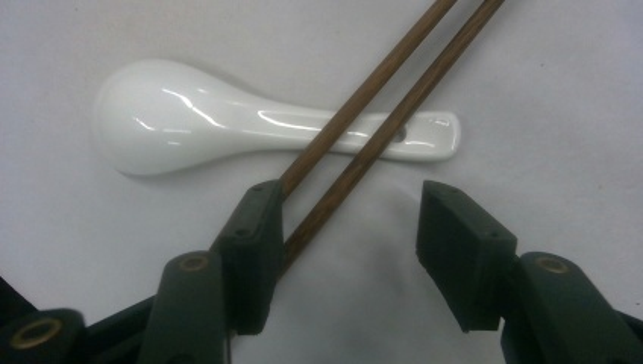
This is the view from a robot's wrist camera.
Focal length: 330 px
Input: Which is the more distant of pixel 542,328 and pixel 469,160? Format: JSON
Output: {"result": "pixel 469,160"}
Input: How far off is pixel 379,169 from whoever took this picture? (Unit: inches) Format: JSON
Output: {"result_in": 4.7}
Input: Give an estimate of the distance between pixel 305,249 and pixel 514,129. (Unit: inches) Format: JSON
Output: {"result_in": 3.4}
Input: What's the z-distance of pixel 175,213 from the camera? (Unit: inches) Format: JSON
Output: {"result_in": 4.9}
Input: 7.7 in — is pixel 514,129 closer than that to the camera? Format: JSON
Output: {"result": true}
Input: How far does pixel 305,249 lie from the point of view of this shot? (Unit: inches) Format: JSON
Output: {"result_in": 4.8}
Input: Estimate depth: pixel 214,190. (Unit: inches) Format: JSON
Output: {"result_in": 4.9}
